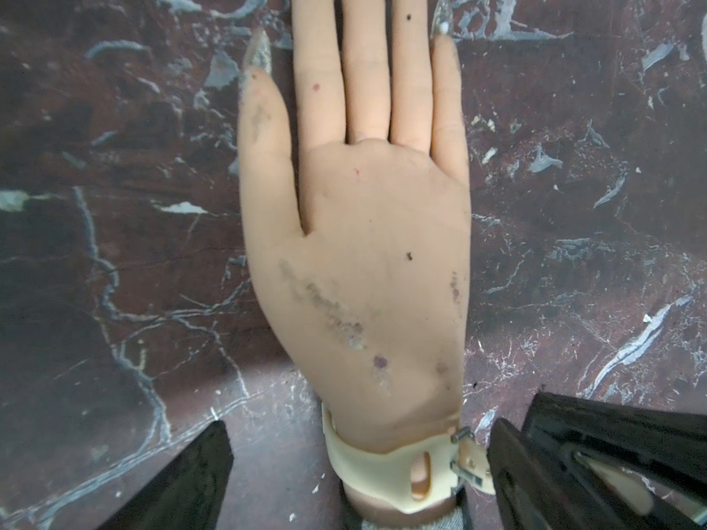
For the surface at x=683, y=297 and the watch seen at x=393, y=469, whose distance to the camera is larger?
the surface at x=683, y=297
What is the depth value of the surface at x=87, y=256?
10.4 cm
What's the depth of the surface at x=402, y=350 in this frame?
9.7 cm
